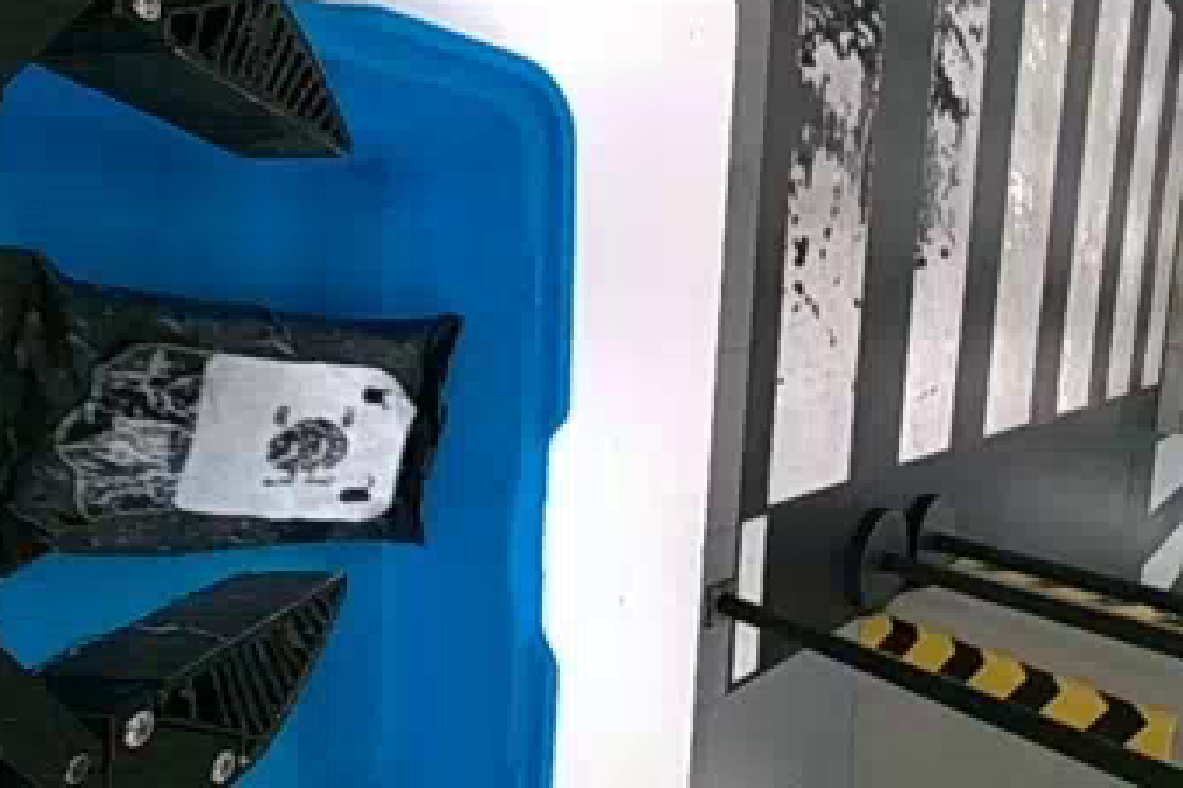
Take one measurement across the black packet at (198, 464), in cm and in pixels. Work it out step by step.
Physical size ≈ 7.4 cm
Opposite edges: (185, 552), (222, 306)
Size in the image = √((222 − 185)² + (552 − 306)²) = 249 px
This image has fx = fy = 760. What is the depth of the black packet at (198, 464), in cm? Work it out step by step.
Depth = focal length × physical size ÷ size in the image = 760 × 7.4 ÷ 249 = 22.6 cm
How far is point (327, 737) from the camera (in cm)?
29.1
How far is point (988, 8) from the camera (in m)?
2.489
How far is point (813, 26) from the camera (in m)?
1.780
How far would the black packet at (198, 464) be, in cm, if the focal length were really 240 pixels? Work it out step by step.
Depth = focal length × physical size ÷ size in the image = 240 × 7.4 ÷ 249 = 7.1 cm
